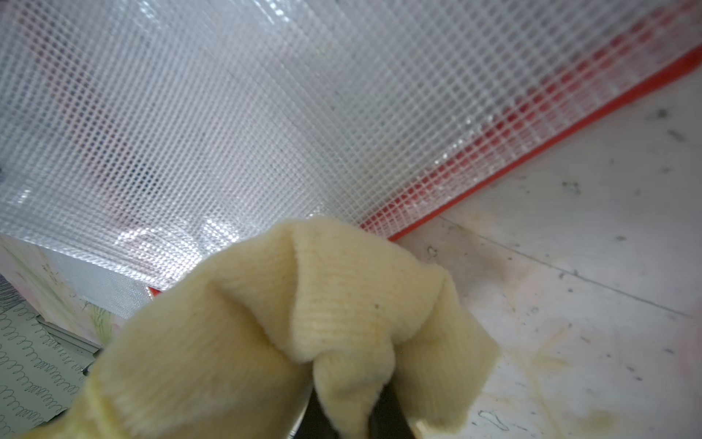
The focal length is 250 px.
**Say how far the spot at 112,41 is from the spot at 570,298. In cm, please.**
Roughly 22.2 centimeters in a straight line.

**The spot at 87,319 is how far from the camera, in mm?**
Somewhere near 355 millimeters.

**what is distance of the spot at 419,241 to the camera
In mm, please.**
Somewhere near 110 millimeters.

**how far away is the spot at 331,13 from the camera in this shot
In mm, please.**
The camera is 79 millimeters from the spot at 331,13.

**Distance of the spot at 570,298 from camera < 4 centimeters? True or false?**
False.

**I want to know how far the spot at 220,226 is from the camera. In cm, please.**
Its depth is about 14.3 centimeters.

